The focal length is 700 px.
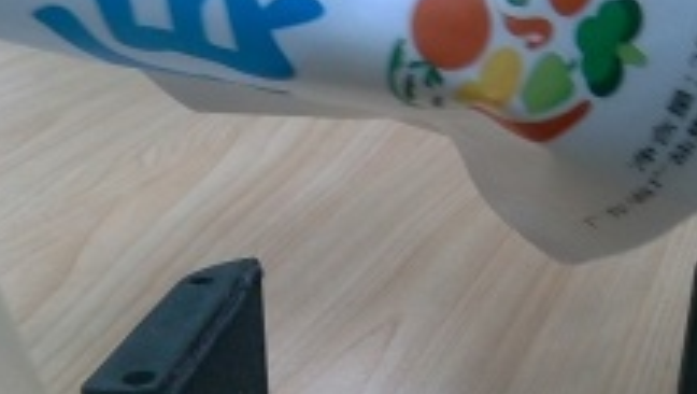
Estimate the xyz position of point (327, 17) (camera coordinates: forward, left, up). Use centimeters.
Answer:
(10.7, 0.3, 2.6)

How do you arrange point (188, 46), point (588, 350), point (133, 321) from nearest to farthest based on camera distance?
point (188, 46)
point (588, 350)
point (133, 321)

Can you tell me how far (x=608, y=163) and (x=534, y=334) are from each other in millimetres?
91

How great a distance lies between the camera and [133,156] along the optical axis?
33.0 centimetres

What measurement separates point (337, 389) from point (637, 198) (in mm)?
98

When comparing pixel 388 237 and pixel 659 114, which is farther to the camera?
pixel 388 237

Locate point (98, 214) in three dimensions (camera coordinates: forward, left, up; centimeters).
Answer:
(28.5, 9.7, -0.8)

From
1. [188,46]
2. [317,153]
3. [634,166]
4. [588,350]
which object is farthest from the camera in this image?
[317,153]

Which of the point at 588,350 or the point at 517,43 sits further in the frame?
the point at 588,350

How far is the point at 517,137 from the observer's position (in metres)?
0.124

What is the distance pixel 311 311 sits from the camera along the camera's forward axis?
0.222 meters

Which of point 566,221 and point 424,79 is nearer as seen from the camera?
point 424,79

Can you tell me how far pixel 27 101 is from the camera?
0.394m

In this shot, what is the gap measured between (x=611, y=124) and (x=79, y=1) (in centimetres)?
8.6

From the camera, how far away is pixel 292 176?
30.4 centimetres

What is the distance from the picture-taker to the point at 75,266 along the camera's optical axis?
254 mm

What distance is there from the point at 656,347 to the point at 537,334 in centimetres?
3.5

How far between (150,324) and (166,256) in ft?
0.583

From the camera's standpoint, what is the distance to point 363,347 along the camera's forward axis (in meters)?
0.205

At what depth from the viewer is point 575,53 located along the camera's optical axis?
0.115m

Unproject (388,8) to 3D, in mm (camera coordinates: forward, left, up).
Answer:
(108, -6, 28)

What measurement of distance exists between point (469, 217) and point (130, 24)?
180mm

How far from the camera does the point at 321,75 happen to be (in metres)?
0.111
